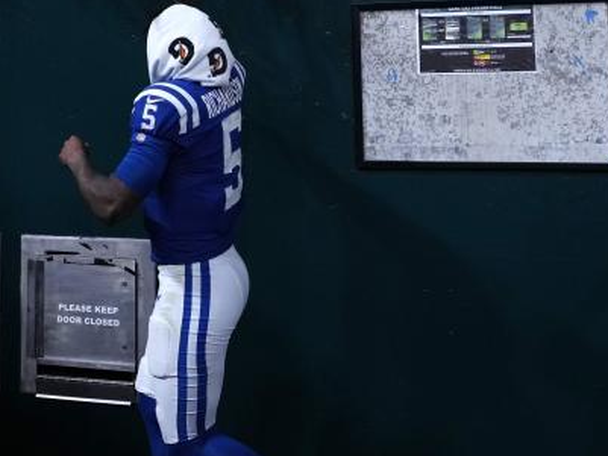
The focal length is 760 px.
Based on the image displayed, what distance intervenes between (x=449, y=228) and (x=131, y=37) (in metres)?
1.58

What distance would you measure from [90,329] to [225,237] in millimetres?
1089

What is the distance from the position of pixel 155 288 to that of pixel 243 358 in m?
0.48

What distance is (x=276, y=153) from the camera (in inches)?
124

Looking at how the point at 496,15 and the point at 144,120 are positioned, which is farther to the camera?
the point at 496,15

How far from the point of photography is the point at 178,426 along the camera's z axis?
8.39 ft

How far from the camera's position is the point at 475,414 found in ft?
9.98

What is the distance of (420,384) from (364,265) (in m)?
0.51

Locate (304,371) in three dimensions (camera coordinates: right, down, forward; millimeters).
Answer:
(-5, 582, 3193)

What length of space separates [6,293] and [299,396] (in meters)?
1.39

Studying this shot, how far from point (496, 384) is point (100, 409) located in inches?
65.8

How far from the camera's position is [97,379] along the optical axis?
3356 mm

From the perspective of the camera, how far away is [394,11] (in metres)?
2.99

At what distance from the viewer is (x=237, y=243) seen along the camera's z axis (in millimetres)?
3226

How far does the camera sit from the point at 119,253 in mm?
3298

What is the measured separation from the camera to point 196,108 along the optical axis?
2424 mm

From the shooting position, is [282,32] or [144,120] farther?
[282,32]

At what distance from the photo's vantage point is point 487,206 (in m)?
2.97

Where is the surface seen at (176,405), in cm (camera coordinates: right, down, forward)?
(-42, 57, 254)

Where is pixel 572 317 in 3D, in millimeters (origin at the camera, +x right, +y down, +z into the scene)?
(1002, 327, 2941)
